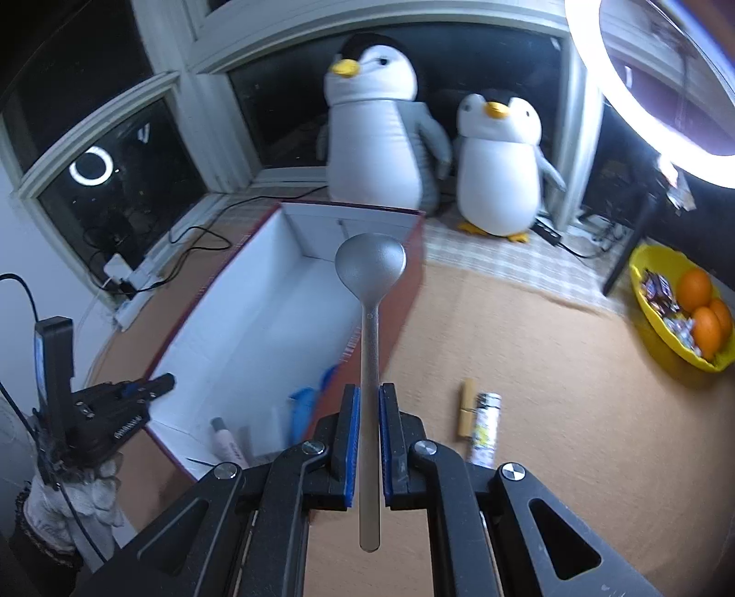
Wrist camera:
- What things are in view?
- A spoon held in a gripper, an open box, two penguin plushes, a yellow bowl with oranges, a lighter and a ring light are in view.
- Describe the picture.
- A gripper holds a metal spoon above a brown-covered surface beside an open box, with two toy penguins by dark windows behind.
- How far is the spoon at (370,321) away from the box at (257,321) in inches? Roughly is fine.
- My estimate is 10 inches.
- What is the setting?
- A covered tabletop by windows
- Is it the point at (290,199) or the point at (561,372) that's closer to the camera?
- The point at (561,372) is in front.
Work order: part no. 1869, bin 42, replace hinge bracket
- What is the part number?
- 1869
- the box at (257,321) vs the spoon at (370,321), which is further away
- The box is the more distant one.
